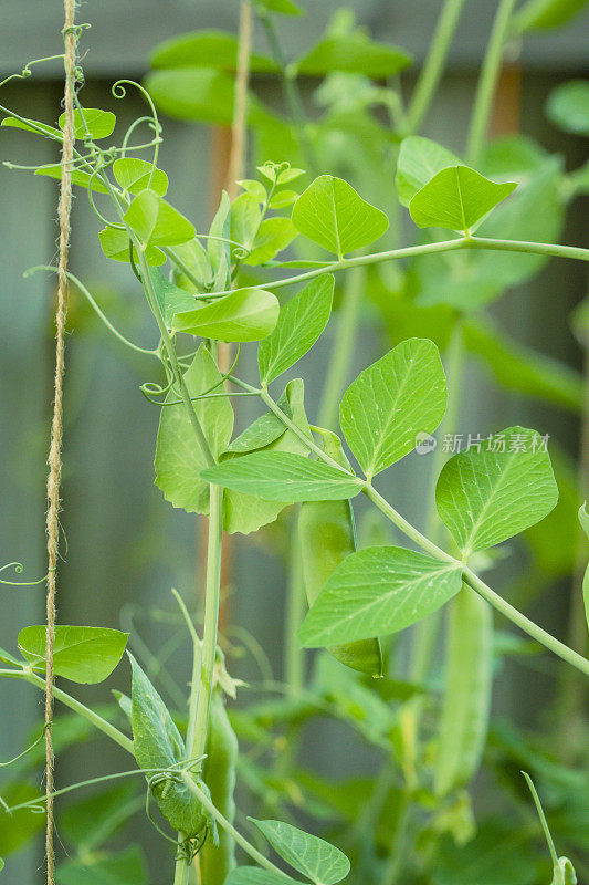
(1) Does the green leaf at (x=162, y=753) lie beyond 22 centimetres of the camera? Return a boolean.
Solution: true
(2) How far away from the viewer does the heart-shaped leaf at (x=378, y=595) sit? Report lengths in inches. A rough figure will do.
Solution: about 14 inches
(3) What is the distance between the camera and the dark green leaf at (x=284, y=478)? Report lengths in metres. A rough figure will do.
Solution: about 0.38 metres
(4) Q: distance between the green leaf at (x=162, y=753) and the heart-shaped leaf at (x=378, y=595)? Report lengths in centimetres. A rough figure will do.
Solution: about 9 centimetres
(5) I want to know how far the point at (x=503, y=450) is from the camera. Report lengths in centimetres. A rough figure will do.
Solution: about 40 centimetres
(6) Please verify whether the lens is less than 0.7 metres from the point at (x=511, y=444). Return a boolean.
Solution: true
